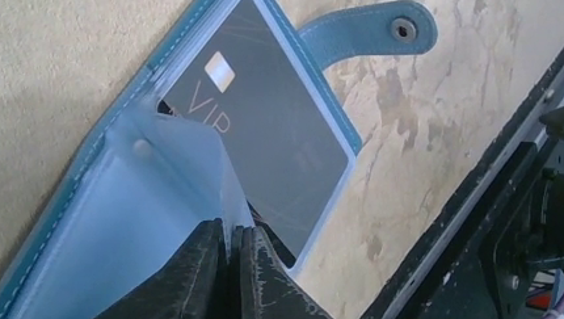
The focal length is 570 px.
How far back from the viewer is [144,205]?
6.50 inches

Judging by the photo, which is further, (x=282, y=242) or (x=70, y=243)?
(x=282, y=242)

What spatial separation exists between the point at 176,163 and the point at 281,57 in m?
0.061

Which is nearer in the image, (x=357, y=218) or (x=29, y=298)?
(x=29, y=298)

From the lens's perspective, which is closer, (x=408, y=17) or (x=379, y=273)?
(x=408, y=17)

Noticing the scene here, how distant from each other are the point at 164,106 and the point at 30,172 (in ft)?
0.138

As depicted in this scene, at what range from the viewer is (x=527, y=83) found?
44.6cm

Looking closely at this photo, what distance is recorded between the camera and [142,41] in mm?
168

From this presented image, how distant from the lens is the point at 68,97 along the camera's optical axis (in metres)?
0.151

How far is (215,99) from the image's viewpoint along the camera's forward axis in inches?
7.08

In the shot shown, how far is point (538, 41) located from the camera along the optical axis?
458 millimetres

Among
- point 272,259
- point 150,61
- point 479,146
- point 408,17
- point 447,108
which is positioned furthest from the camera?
point 479,146

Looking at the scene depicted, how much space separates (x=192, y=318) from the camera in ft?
0.274

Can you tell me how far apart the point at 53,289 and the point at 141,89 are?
0.060 meters

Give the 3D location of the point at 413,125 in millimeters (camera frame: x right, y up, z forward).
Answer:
(70, 18, 304)

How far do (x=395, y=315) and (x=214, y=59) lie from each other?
190mm

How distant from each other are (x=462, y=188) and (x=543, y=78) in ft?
0.609

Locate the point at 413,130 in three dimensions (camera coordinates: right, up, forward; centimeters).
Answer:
(7.0, 1.6, 30.4)

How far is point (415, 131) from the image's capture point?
0.306 metres

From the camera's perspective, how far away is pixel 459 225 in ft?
1.193

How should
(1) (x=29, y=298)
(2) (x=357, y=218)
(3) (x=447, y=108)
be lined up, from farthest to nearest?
(3) (x=447, y=108)
(2) (x=357, y=218)
(1) (x=29, y=298)

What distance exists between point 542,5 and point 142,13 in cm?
39.5

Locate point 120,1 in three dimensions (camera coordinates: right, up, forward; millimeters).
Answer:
(-47, 46, 161)
